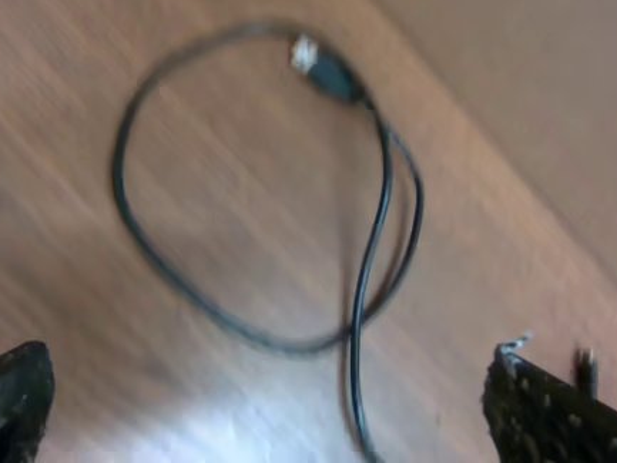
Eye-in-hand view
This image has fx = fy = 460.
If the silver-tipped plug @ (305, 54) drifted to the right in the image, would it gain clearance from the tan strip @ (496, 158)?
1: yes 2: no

2

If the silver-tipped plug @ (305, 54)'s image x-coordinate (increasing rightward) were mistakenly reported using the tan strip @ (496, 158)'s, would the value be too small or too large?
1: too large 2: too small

1

